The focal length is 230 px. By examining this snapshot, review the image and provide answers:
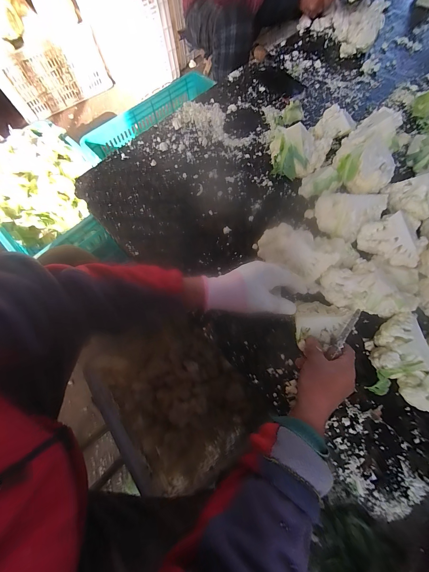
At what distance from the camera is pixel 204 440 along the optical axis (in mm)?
563

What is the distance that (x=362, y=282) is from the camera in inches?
14.69

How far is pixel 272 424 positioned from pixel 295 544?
10.1 cm

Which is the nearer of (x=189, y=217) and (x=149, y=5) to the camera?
(x=189, y=217)

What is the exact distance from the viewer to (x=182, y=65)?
1380 mm

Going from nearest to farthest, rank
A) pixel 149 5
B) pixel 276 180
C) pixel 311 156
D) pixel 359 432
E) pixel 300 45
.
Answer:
pixel 359 432
pixel 311 156
pixel 276 180
pixel 300 45
pixel 149 5

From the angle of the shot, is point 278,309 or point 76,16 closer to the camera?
point 278,309

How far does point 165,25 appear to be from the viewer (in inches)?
44.14

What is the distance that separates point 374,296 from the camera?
372 millimetres

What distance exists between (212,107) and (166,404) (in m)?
0.801

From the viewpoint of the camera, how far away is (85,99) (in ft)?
4.336

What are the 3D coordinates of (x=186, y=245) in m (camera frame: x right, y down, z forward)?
(-0.059, -0.088, 0.507)

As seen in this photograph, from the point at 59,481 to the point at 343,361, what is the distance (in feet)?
1.151

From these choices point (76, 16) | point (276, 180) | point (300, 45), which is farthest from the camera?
point (76, 16)

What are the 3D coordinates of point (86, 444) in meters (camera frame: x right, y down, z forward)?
(-0.358, 0.440, 0.654)

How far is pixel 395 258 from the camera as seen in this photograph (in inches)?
15.95

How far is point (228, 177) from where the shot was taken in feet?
1.832

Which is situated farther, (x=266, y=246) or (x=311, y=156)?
(x=311, y=156)

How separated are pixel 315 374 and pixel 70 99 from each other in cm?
175.0

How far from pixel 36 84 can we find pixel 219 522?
1.772 meters

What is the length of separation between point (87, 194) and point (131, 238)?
0.594 ft

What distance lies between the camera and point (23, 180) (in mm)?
692

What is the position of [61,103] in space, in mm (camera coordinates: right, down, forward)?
(-822, -979, 1258)
